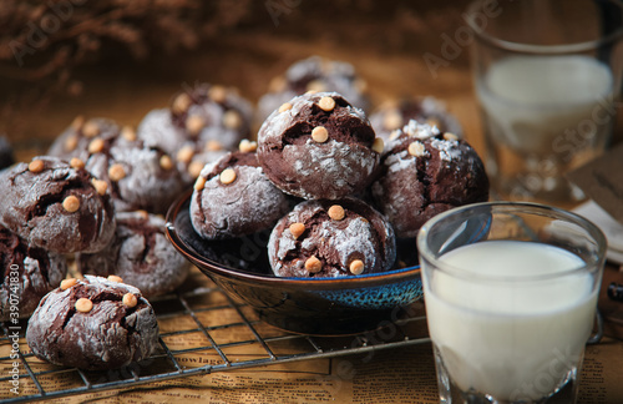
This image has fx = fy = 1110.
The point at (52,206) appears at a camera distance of 18.1 in.
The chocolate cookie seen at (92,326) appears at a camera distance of 17.0 in.
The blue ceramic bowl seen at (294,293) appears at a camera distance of 16.7 in.
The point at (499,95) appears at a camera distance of 23.9 in.
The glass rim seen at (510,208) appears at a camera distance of 16.5 in.
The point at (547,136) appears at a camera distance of 23.7 in.
